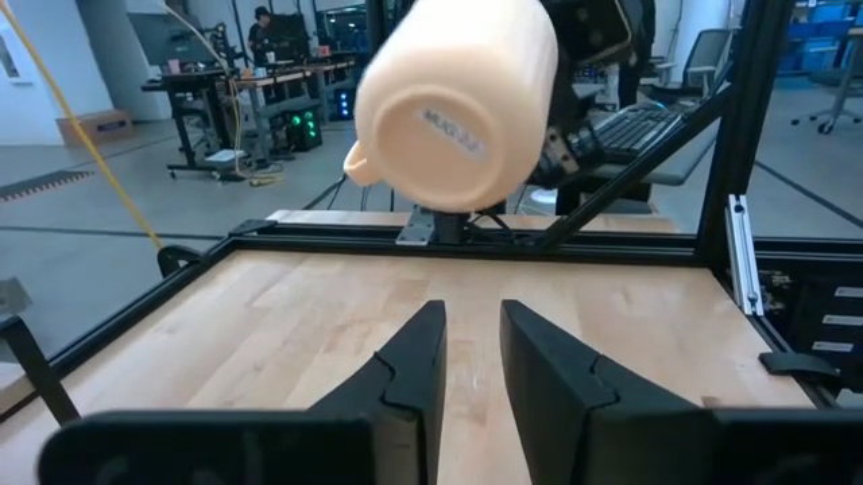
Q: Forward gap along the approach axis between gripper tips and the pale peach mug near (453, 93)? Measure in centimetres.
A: 7.3 centimetres forward.
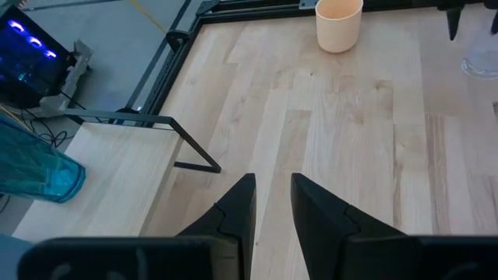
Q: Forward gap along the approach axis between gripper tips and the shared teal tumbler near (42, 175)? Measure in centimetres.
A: 17.3 centimetres forward.
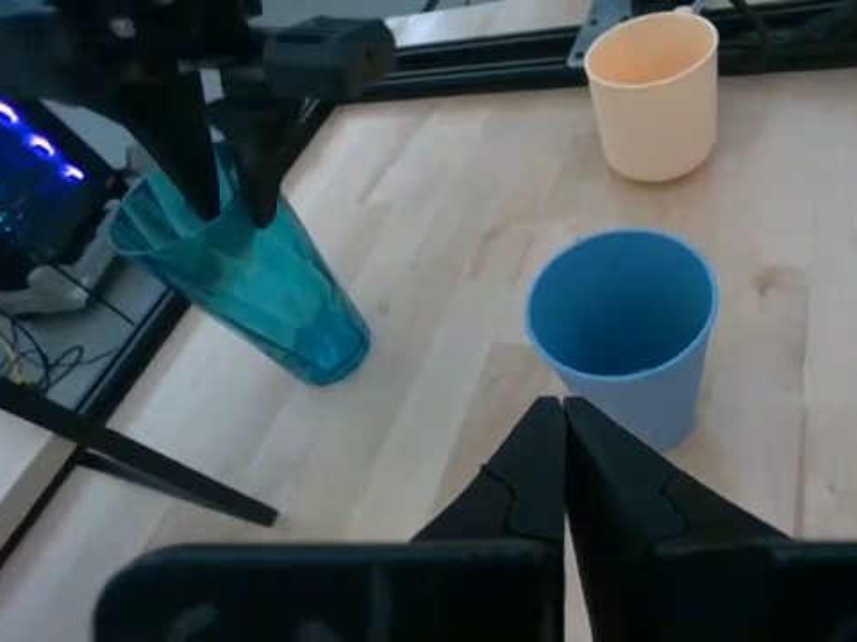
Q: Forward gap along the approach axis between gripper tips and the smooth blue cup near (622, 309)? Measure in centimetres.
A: 18.9 centimetres forward.
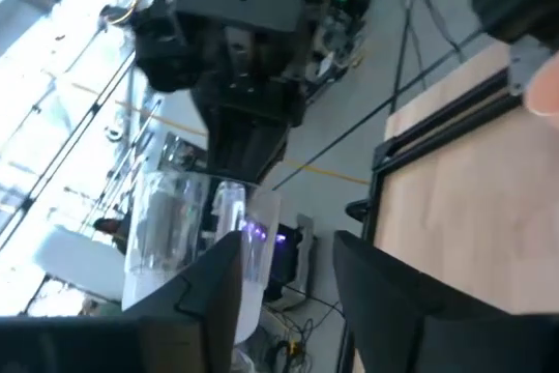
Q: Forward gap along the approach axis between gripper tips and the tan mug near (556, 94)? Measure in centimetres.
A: 27.0 centimetres forward.
